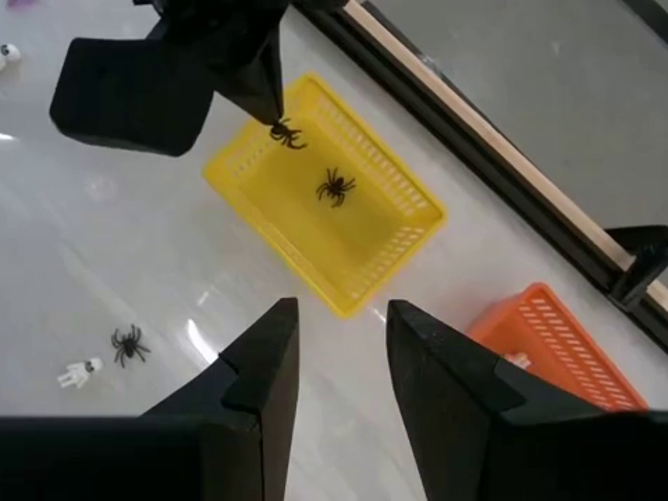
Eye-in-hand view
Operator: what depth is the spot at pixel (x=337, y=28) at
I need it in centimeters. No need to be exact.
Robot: ~39 centimetres
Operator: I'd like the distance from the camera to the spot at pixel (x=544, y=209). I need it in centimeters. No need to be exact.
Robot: ~40 centimetres
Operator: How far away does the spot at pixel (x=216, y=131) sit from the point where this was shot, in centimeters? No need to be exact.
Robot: ~38 centimetres
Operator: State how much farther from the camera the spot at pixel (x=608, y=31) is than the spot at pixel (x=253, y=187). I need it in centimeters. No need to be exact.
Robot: ~96 centimetres
